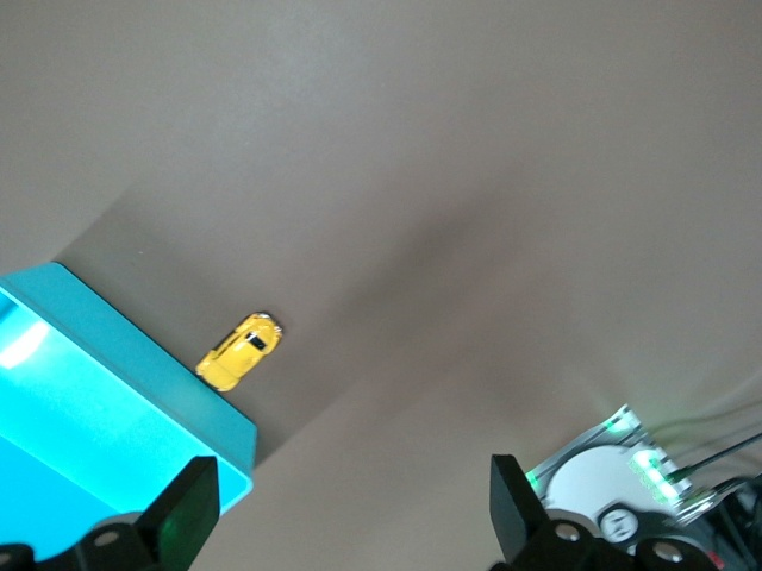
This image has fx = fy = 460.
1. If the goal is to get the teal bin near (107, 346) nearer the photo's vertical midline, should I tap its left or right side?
left
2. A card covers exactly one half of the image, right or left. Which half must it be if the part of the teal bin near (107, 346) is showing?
right
